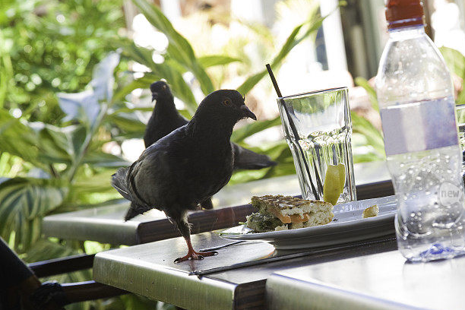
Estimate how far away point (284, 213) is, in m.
2.098
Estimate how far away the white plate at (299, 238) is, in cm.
204.4
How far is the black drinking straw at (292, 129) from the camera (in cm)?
227.1
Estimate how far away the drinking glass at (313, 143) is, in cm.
227.0
